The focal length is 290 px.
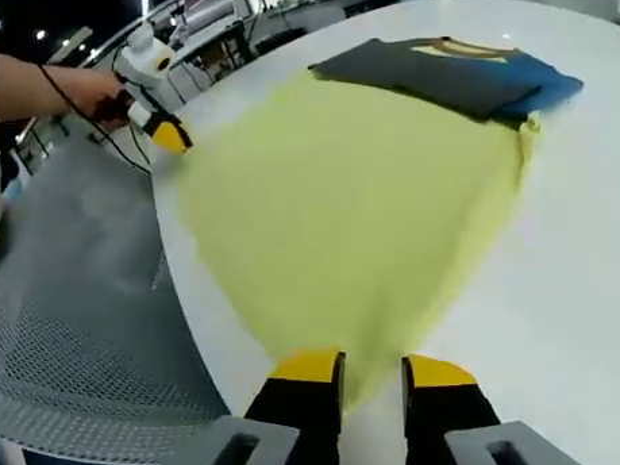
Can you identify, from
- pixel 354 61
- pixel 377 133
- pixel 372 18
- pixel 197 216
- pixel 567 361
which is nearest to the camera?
pixel 567 361

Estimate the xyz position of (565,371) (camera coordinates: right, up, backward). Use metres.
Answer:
(0.106, -0.064, -0.075)

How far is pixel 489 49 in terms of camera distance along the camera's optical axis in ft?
0.916

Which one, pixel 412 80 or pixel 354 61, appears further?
pixel 354 61

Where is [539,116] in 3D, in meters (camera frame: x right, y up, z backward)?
(0.190, 0.100, -0.170)

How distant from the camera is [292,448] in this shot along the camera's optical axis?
0.053 meters

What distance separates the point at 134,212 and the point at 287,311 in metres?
0.263

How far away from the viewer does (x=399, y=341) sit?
12.1 cm

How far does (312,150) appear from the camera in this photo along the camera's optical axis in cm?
24.6

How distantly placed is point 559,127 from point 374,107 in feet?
0.581

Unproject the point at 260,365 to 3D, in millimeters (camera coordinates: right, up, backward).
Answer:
(-29, -71, -141)

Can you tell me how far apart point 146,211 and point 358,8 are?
2.324m

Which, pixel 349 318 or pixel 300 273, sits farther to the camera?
pixel 300 273

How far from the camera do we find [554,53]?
0.234 metres

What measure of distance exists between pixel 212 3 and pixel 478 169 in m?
0.919

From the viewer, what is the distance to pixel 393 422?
9.9 centimetres

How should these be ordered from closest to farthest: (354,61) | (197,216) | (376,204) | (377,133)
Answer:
1. (376,204)
2. (377,133)
3. (197,216)
4. (354,61)

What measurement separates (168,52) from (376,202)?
1.176 feet

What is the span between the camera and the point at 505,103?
18.3 centimetres

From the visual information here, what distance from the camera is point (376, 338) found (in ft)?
0.415

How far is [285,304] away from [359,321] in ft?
0.147

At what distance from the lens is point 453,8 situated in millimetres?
518

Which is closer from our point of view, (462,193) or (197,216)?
(462,193)
